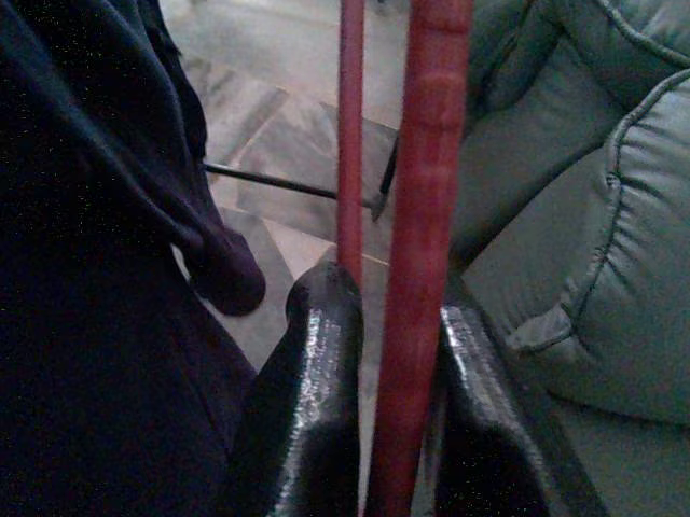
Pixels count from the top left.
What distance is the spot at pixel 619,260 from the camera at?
Close to 291 millimeters.
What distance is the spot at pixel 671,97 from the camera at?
Close to 310 millimeters.
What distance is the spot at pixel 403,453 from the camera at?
Close to 67 millimeters.
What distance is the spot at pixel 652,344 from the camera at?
Close to 279 millimeters.
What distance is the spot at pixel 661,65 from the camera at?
Close to 325 millimeters.
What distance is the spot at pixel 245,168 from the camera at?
Close to 880 millimeters.
